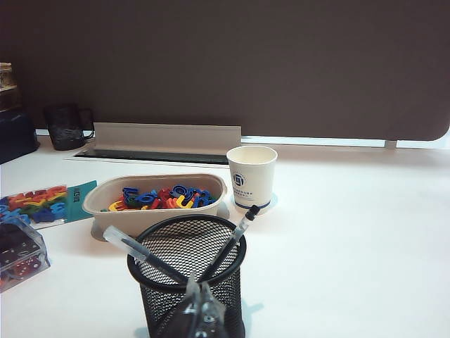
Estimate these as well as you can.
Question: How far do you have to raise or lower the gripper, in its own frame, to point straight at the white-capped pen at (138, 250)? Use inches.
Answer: The gripper's vertical error to the white-capped pen at (138, 250), expressed in its own frame, is 3.6 inches down.

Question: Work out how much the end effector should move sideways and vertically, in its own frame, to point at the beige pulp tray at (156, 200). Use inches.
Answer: The in-plane displacement from the gripper axis to the beige pulp tray at (156, 200) amounts to 4.0 inches left and 7.8 inches down.

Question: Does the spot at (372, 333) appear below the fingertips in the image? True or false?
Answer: True.

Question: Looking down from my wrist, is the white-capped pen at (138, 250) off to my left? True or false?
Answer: true

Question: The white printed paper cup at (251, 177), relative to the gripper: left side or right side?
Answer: Right, no doubt.

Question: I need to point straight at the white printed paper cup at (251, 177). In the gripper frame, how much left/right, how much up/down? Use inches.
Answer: Move the gripper 1.3 inches right and 6.1 inches down.

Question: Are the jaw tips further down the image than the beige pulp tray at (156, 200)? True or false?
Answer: True.

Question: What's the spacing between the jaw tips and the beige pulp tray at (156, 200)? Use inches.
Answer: Roughly 14.8 inches.

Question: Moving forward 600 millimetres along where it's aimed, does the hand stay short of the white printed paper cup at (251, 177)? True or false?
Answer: false

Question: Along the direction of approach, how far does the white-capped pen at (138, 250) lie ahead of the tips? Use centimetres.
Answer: Something like 10.4 centimetres.

